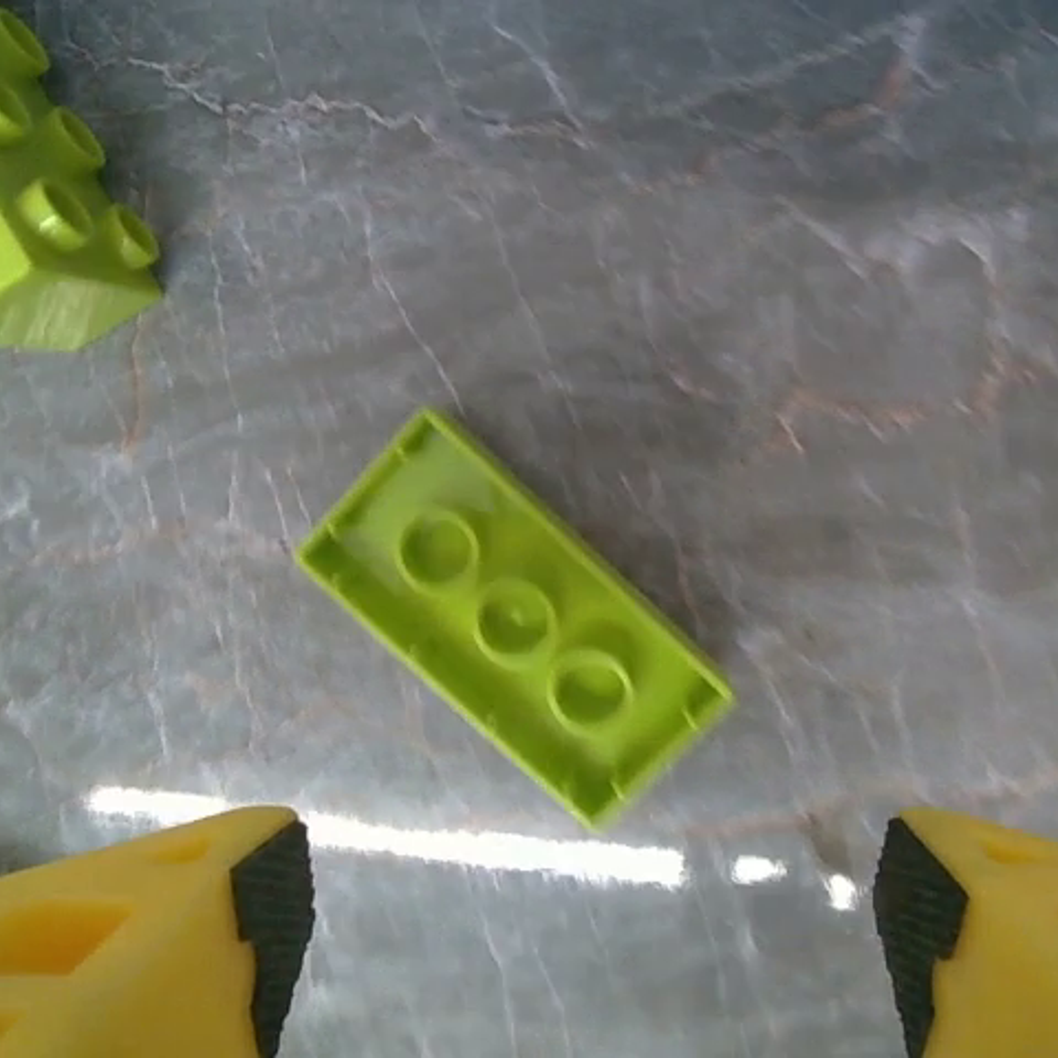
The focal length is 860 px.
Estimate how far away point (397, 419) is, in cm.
14.1
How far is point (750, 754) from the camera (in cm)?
14.6
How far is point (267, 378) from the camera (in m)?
0.141
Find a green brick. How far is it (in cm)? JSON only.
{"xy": [446, 560], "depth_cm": 13.7}
